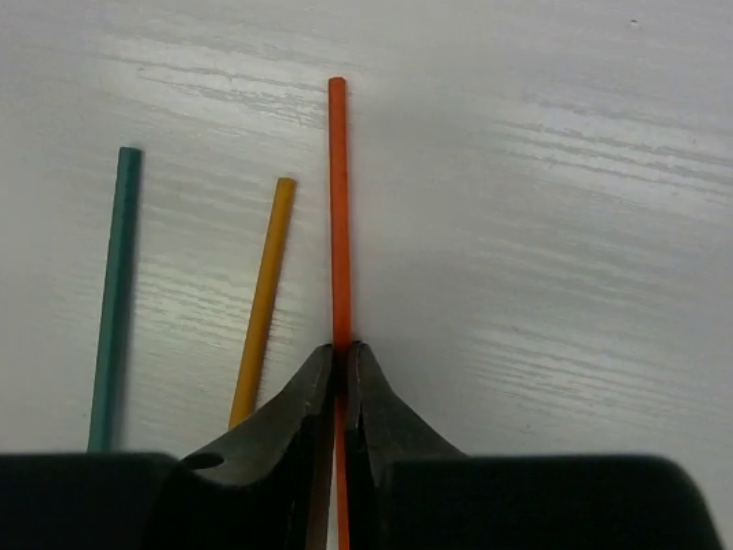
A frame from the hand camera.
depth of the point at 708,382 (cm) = 14.7
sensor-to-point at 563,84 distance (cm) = 13.0
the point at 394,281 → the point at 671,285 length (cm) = 7.2
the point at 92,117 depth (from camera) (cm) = 13.6
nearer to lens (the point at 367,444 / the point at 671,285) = point at 367,444
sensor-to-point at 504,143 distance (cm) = 13.4
